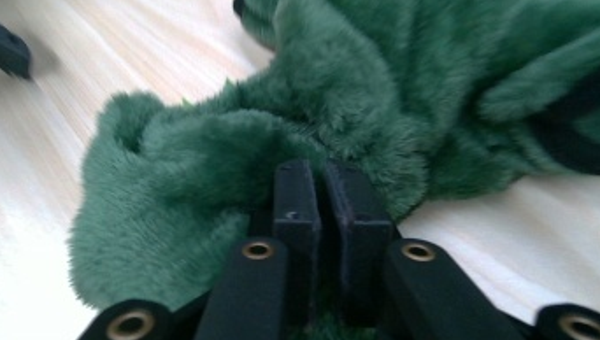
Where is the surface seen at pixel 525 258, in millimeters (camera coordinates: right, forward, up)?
(75, 131, -29)

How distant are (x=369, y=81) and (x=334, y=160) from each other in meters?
0.034

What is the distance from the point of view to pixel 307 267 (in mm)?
76

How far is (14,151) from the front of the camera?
0.164m

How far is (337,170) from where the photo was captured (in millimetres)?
94

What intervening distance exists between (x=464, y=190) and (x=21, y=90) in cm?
20.8

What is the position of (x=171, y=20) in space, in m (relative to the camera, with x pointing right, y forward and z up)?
(-0.070, 0.201, 0.082)

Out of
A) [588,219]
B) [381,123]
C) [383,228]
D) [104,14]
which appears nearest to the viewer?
[383,228]

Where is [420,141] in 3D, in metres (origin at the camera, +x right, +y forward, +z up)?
(0.031, 0.102, 0.008)

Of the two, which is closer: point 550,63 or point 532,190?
point 550,63

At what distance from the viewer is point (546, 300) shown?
0.125 metres

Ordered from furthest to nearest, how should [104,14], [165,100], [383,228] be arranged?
[104,14] > [165,100] > [383,228]

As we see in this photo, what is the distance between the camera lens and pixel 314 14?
11.2 cm

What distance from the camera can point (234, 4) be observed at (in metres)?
0.188

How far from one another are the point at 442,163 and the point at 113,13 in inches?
7.66

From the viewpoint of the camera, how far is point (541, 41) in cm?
10.9

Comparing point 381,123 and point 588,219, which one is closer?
point 381,123

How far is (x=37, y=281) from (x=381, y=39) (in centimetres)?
14.9

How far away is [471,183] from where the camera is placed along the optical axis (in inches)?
5.23

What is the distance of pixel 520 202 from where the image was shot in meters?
0.141

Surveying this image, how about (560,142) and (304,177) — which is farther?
(560,142)

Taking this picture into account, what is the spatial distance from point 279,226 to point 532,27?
91mm

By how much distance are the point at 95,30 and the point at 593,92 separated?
0.221m
